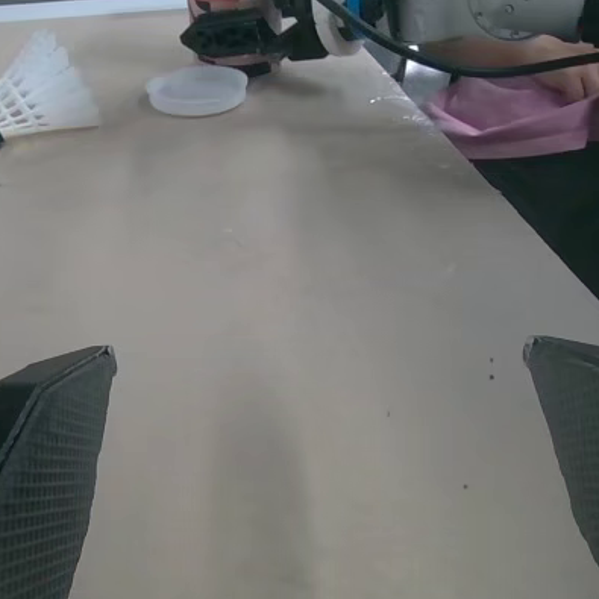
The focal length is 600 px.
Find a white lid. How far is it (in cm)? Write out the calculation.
Location: (196, 90)
Edges: (147, 90), (246, 90)
Size in pixels = 246 - 147 = 99 px
Physical size ≈ 6.6 cm
Depth = focal length × physical size / size in pixels = 600 × 6.6 / 99 = 40.0 cm
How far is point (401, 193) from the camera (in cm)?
29.7
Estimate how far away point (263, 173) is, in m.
0.320
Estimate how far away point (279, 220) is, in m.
0.278
